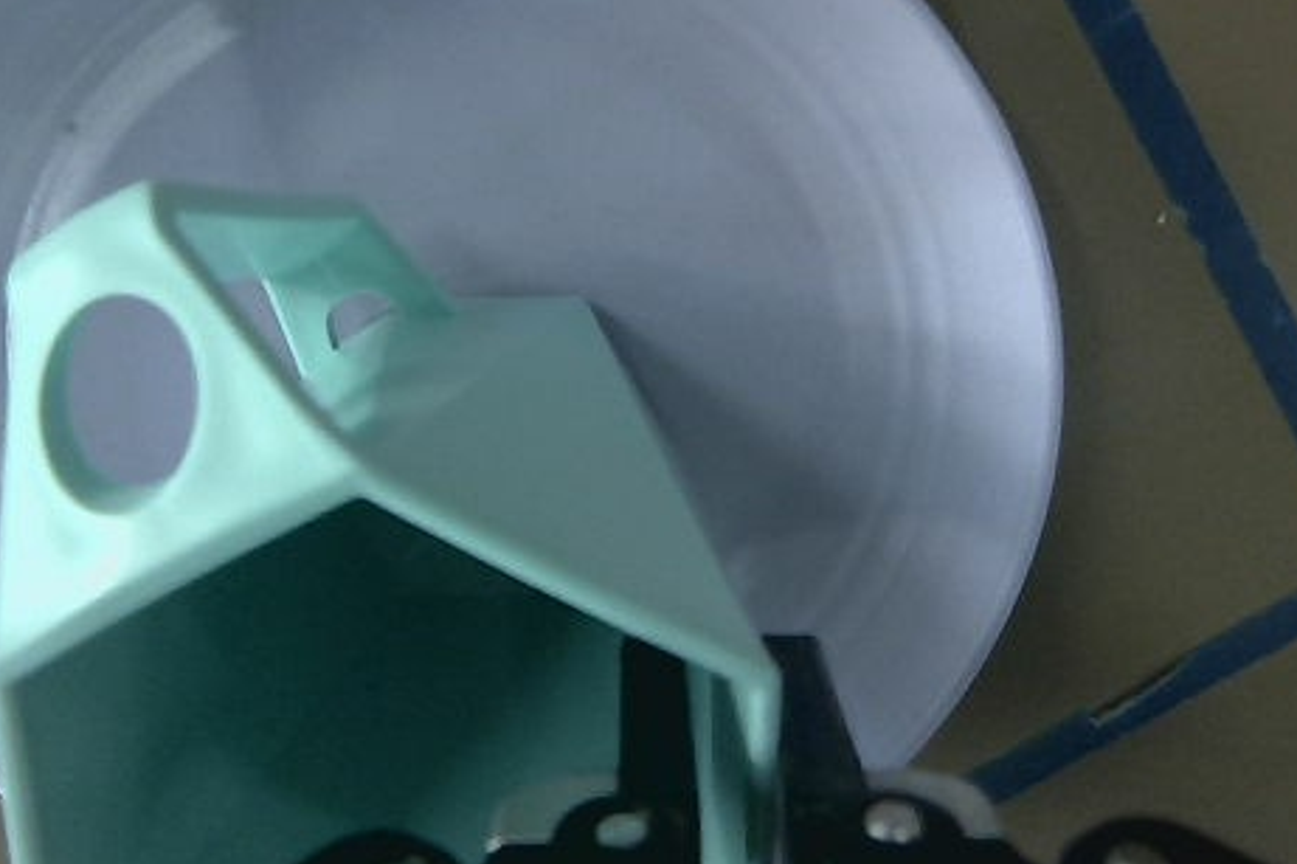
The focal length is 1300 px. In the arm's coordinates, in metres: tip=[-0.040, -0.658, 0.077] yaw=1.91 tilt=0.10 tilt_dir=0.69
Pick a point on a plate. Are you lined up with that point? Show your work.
Plate: at (724, 77)
Going straight down, the gripper lands at: (722, 718)
Error right in the image ≈ 0.009 m
Error up in the image ≈ 0.072 m
Image right, in the arm's axes = (cos(yaw), sin(yaw)) = (cos(1.91), sin(1.91)) = (-0.333, 0.943)
Image up, in the arm's axes = (-sin(yaw), cos(yaw)) = (-0.943, -0.333)
Move = error right · image right + error up · image up = 0.009 · (-0.333, 0.943) + 0.072 · (-0.943, -0.333) = (-0.071, -0.015) m
Goal = tip + move = (-0.040, -0.658) + (-0.071, -0.015) = (-0.111, -0.673) m
Length of the move = √((-0.071)² + (-0.015)²) = 0.073 m
Lined up (within 0.02 m)? 0.073 ≥ 0.02, so no
